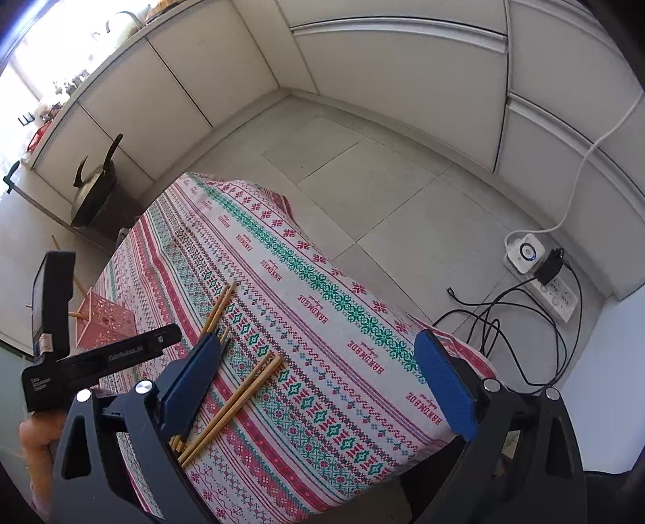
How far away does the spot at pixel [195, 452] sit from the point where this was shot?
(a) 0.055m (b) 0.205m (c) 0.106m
b

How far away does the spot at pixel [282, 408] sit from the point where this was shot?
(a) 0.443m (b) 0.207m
b

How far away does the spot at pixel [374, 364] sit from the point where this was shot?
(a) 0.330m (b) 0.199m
b

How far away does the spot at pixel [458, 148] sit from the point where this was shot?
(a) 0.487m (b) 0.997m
a

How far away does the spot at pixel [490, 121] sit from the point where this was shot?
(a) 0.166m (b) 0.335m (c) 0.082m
b

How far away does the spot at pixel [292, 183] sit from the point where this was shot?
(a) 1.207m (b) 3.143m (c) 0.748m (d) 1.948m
c

